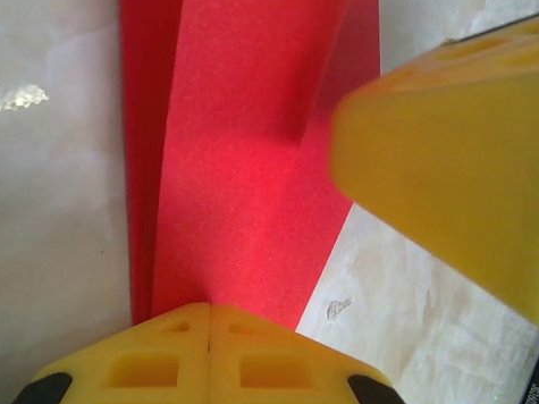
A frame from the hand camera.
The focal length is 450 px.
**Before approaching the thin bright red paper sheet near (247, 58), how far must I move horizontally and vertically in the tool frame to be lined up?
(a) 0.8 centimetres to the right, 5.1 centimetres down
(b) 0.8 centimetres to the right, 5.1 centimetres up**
b

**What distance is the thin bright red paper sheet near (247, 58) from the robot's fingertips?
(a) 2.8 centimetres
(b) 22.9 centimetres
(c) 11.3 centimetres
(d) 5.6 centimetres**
d

